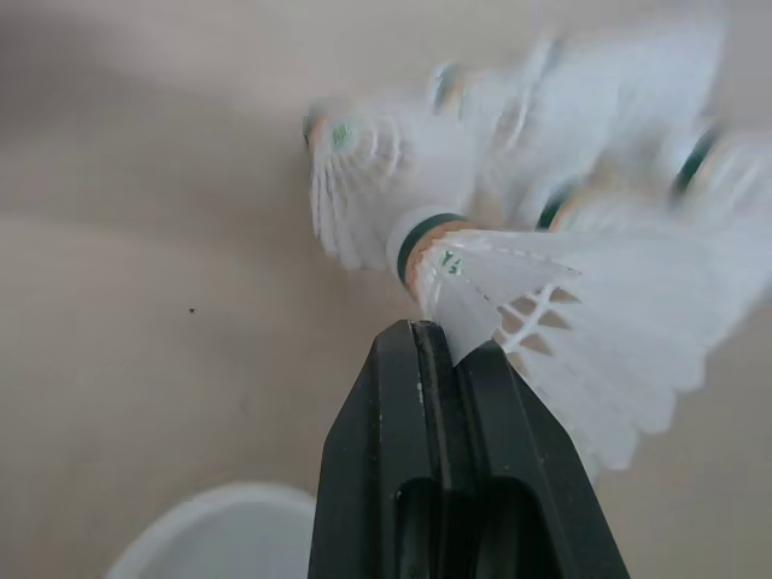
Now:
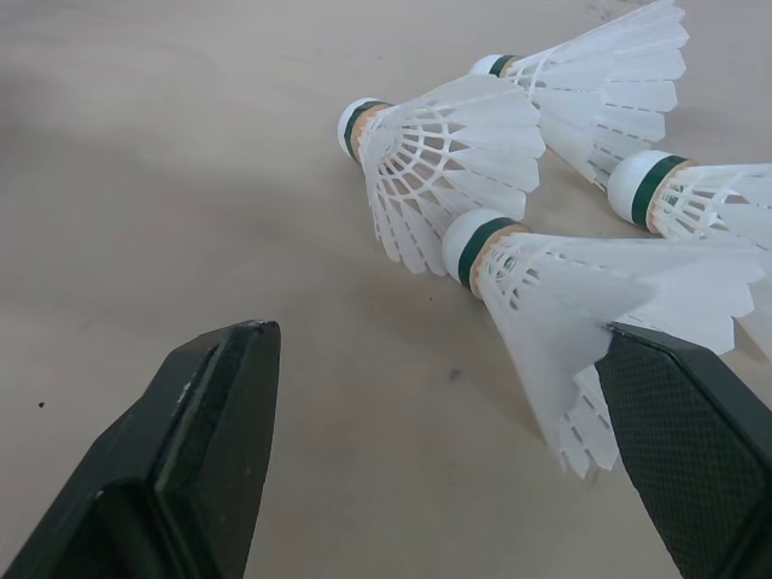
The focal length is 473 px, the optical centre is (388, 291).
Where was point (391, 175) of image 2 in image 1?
moved
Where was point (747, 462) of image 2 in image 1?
on the gripper
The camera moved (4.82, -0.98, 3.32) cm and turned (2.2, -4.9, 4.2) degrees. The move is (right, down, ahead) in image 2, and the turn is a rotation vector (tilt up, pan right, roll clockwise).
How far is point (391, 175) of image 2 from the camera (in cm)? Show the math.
Match in image 1: it moved, so can't triangulate
Depth ≈ 15.4 cm
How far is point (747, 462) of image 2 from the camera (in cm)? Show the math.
Match in image 1: it moves with the camera, so can't triangulate
Depth ≈ 5.8 cm
